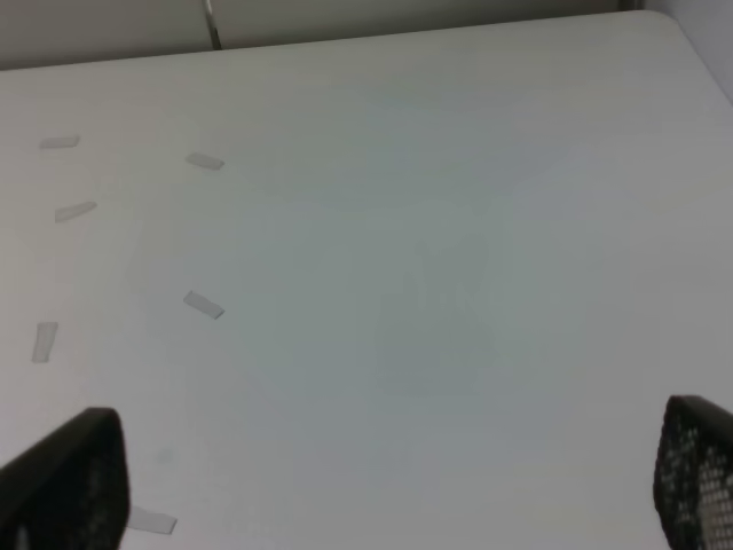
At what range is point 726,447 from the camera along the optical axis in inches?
3.88

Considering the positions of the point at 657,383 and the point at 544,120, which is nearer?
the point at 657,383

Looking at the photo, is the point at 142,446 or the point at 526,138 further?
the point at 526,138

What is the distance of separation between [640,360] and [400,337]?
137 millimetres

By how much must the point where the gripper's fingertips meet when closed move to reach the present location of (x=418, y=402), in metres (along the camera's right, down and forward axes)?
(0.026, 0.039, 0.267)

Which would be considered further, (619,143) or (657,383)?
(619,143)

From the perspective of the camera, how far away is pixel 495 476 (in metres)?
0.355

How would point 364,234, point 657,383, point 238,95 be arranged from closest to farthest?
point 657,383
point 364,234
point 238,95

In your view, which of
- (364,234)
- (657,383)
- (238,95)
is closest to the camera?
(657,383)

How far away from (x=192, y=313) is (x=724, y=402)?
0.314m

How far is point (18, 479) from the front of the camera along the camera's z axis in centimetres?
9.3

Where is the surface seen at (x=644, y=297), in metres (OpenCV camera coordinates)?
(0.170, 0.011, 0.423)

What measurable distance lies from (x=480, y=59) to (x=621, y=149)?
0.519ft

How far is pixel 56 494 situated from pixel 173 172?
0.469 metres

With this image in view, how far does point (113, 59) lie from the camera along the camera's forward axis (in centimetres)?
66.8

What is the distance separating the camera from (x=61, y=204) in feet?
1.720

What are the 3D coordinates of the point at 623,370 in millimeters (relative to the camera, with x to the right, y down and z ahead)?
(146, 51, 391)

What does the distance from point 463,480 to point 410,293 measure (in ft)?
0.419

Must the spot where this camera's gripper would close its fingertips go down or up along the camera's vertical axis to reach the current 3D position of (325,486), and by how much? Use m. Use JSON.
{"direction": "down", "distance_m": 0.077}

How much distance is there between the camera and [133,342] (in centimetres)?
43.3

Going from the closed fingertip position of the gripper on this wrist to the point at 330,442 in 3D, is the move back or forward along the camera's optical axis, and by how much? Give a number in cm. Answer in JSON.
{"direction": "forward", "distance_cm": 25.5}

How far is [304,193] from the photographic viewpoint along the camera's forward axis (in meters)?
0.511

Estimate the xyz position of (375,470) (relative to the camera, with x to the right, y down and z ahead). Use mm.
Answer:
(6, 100, 363)

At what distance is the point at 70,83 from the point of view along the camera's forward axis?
2.080 feet

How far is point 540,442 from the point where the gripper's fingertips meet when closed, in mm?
267

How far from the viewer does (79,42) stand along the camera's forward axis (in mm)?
653

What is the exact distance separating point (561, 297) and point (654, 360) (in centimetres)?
6.4
